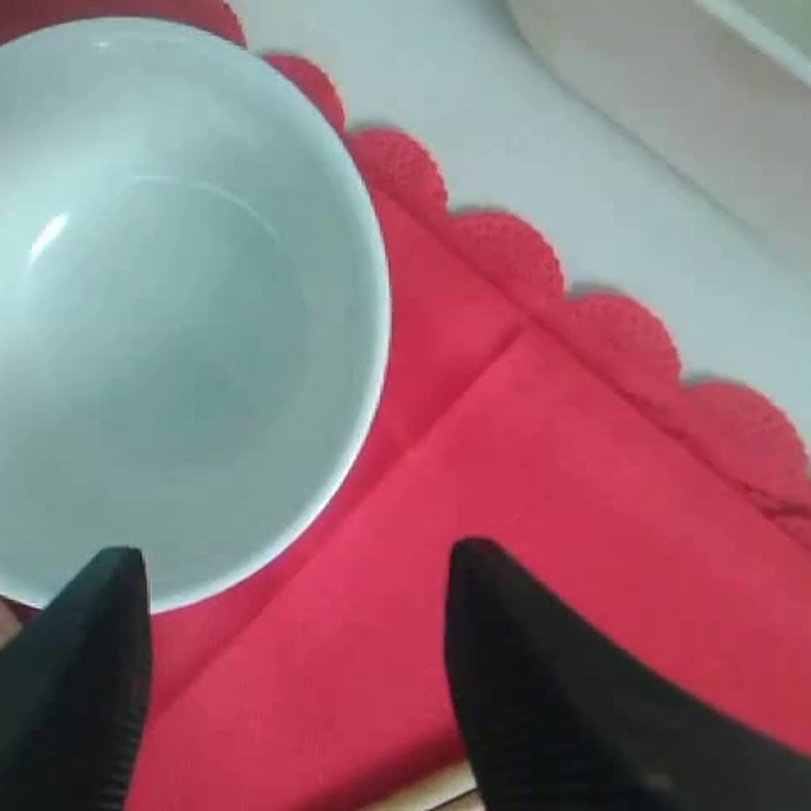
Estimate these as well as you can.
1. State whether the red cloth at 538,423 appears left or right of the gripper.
right
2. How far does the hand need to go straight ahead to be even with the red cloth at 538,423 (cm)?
around 8.8 cm
